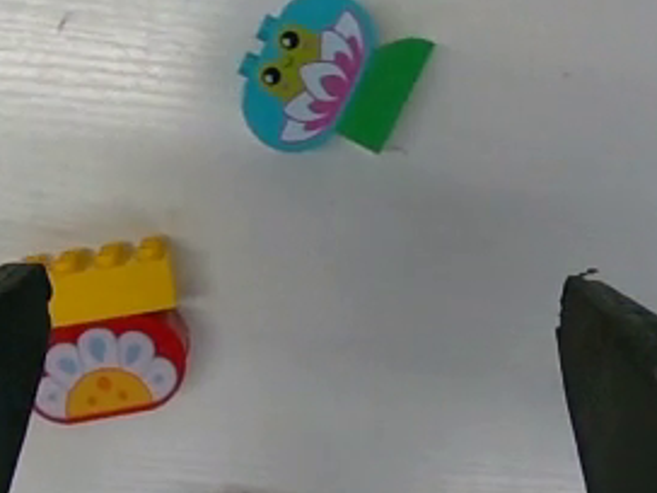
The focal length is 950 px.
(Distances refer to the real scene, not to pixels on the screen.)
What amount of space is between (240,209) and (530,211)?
122 millimetres

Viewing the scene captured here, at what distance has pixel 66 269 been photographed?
0.360 meters

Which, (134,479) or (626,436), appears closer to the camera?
(626,436)

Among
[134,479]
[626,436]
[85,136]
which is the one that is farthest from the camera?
[134,479]

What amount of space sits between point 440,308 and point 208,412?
0.107 m

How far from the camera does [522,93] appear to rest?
394mm

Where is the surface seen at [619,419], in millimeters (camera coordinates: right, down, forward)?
(36, 21, 119)

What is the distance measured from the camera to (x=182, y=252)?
391 millimetres

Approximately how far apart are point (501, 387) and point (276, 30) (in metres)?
0.182

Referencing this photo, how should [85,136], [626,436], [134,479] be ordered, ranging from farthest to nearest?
[134,479]
[85,136]
[626,436]

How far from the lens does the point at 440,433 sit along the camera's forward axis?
1.364 feet

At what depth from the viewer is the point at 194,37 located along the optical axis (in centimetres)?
37.7

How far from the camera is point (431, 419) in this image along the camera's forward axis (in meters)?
0.414

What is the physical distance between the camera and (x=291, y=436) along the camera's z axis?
0.409 metres

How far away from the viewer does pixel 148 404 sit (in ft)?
1.209

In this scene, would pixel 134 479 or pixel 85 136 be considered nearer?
pixel 85 136

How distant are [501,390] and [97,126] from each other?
0.667ft

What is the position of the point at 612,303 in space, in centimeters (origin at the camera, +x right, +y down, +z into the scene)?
(3.8, 0.7, 12.7)

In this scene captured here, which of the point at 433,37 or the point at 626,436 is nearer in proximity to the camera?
the point at 626,436

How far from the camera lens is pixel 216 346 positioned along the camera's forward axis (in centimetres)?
39.9

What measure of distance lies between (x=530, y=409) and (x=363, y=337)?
0.081m

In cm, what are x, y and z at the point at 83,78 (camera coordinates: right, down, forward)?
(-9.8, -6.7, 37.5)

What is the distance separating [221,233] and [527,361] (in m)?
0.143
